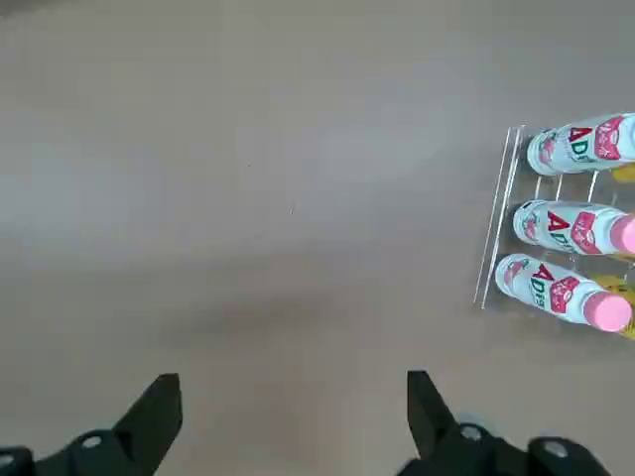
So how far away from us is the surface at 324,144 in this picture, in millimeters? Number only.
604
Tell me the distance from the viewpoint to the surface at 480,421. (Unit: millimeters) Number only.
642
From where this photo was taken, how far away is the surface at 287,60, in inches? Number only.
23.3
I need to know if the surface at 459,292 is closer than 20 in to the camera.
nope
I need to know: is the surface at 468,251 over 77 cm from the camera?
nope
